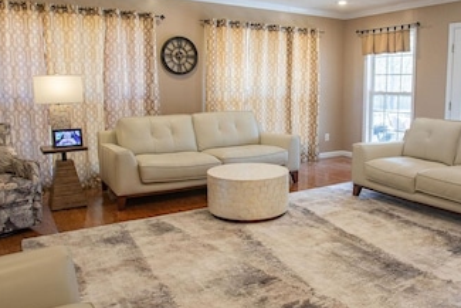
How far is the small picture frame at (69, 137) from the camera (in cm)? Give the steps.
Endpoints: (52, 139), (82, 137)
True size ≈ 32.0 cm
Size in pixels = √((82 - 52)² + (139 - 137)²) = 30 px
Focal length ≈ 420 px
Depth = focal length × true size / size in pixels = 420 × 32.0 / 30 = 448.0 cm
